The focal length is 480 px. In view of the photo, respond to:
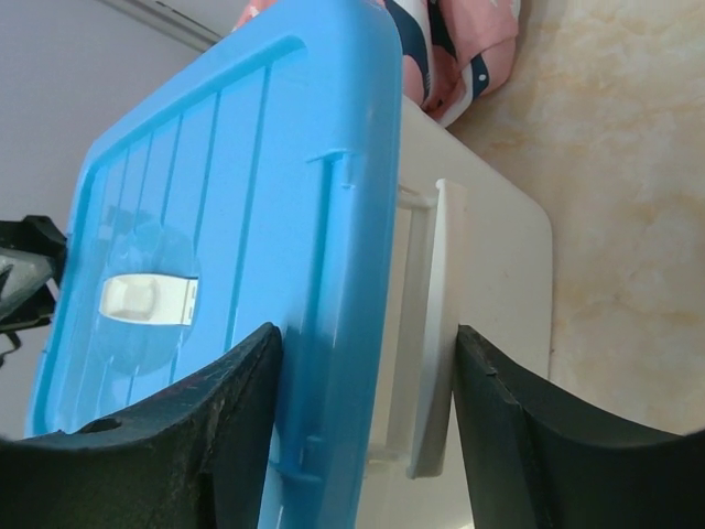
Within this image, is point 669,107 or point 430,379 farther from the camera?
point 669,107

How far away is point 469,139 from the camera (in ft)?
1.118

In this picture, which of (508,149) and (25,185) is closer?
(508,149)

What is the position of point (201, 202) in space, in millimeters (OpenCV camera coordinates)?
(-66, -27, 215)

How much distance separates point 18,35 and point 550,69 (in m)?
0.665

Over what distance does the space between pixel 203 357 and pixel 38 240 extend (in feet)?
1.084

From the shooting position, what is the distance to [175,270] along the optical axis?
0.732ft

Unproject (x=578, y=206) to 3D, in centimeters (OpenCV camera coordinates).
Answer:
(13.2, -3.4, 26.9)

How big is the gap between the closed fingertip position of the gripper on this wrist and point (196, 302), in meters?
0.088

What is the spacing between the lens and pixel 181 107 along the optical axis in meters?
0.250

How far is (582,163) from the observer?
27.2 cm

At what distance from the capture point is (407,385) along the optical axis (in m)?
0.144

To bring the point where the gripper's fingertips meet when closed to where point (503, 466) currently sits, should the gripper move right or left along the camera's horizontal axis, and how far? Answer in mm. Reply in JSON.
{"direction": "right", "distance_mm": 22}

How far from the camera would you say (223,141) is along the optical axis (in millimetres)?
209

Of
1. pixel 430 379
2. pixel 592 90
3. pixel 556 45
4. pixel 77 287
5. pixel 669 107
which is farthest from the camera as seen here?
pixel 77 287

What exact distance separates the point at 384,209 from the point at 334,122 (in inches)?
1.20

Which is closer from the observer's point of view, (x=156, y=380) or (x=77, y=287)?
(x=156, y=380)

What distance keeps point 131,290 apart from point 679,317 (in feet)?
0.906

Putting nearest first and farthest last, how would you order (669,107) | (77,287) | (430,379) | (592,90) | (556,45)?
(430,379) → (669,107) → (592,90) → (556,45) → (77,287)

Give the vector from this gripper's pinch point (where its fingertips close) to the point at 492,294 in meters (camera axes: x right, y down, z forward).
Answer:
(0.059, -0.008, 0.067)

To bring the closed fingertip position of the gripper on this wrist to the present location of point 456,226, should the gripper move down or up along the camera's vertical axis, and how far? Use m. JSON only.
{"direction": "up", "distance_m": 0.033}

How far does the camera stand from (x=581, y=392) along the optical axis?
0.813ft

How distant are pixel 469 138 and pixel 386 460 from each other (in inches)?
10.24

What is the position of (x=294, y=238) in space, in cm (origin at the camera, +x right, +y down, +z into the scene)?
(-1.8, -0.8, 15.1)

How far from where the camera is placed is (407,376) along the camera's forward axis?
0.144 meters

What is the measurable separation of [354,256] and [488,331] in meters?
0.105

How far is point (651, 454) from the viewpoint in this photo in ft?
0.139
